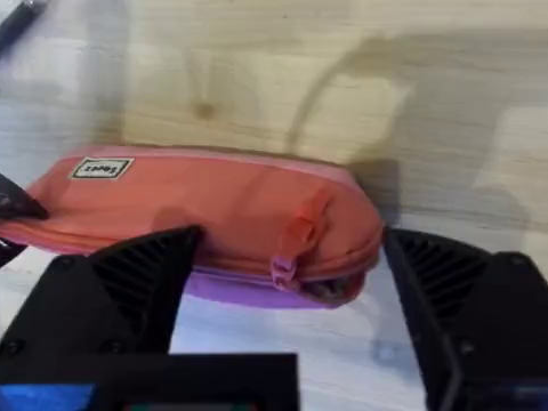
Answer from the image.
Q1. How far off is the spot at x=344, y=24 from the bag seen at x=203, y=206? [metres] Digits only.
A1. 0.138

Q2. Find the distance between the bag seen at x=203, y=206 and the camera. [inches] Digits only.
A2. 9.0

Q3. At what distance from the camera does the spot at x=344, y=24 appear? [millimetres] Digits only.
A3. 249

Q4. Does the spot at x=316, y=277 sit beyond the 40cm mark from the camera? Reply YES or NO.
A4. NO

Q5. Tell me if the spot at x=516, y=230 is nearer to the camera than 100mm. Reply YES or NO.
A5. NO

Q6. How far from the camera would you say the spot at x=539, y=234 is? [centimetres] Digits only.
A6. 25.3

